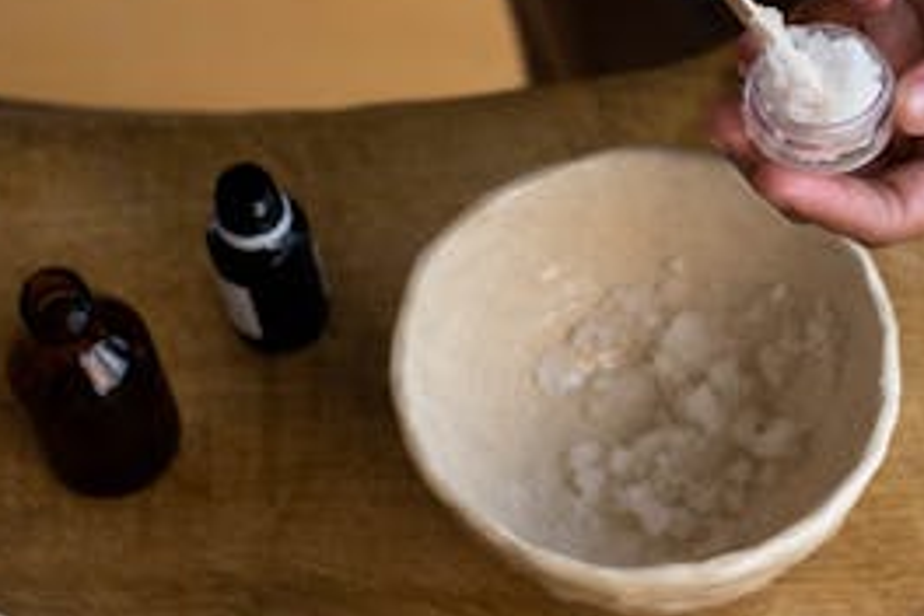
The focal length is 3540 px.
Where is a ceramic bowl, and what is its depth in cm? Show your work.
Location: (645, 379)
Edges: (397, 327), (890, 428)
Size in the image = sqrt((890 - 397)^2 + (428 - 327)^2) = 503 px
True size: about 14.6 cm
Depth = focal length * true size / size in the image = 3540 * 14.6 / 503 = 102.8 cm
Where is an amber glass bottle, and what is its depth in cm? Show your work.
Location: (92, 386)
Edges: (40, 267), (134, 488)
Size in the image = sqrt((134 - 40)^2 + (488 - 267)^2) = 240 px
True size: about 6.7 cm
Depth = focal length * true size / size in the image = 3540 * 6.7 / 240 = 98.8 cm
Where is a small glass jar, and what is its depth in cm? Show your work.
Location: (820, 113)
Edges: (743, 92), (890, 117)
Size in the image = sqrt((890 - 743)^2 + (117 - 92)^2) = 149 px
True size: about 4.1 cm
Depth = focal length * true size / size in the image = 3540 * 4.1 / 149 = 97.4 cm
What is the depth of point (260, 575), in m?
0.996
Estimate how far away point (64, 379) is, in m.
0.988
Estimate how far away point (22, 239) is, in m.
1.063
